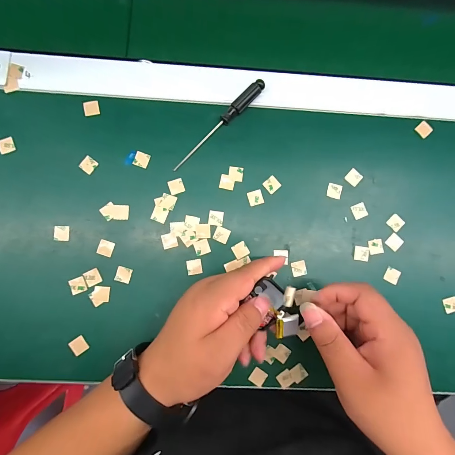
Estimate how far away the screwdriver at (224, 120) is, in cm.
30.5
